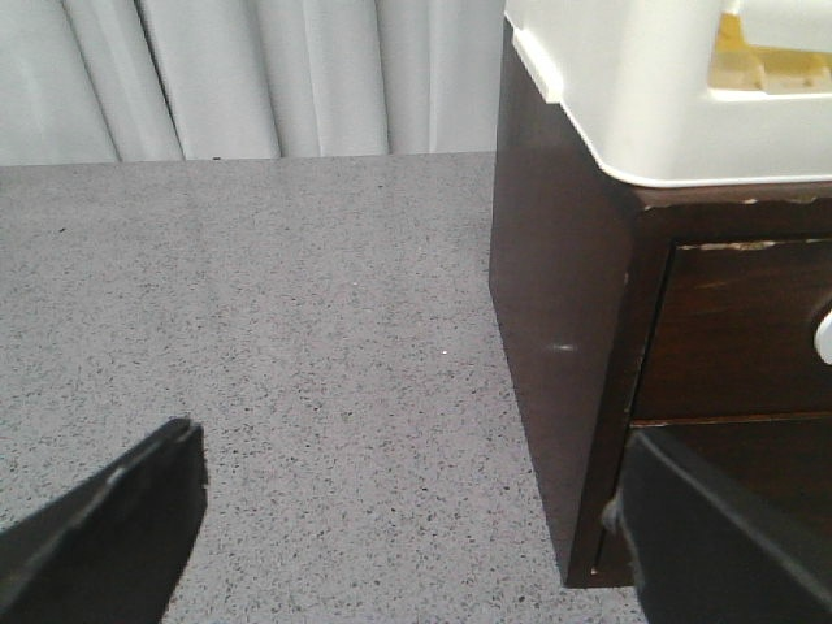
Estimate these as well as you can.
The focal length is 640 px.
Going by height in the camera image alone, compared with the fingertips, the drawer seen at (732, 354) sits higher.
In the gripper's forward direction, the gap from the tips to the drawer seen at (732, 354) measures 101mm.
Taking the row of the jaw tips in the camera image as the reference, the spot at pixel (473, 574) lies below it.
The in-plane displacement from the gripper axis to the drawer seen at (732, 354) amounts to 111mm right and 28mm down.
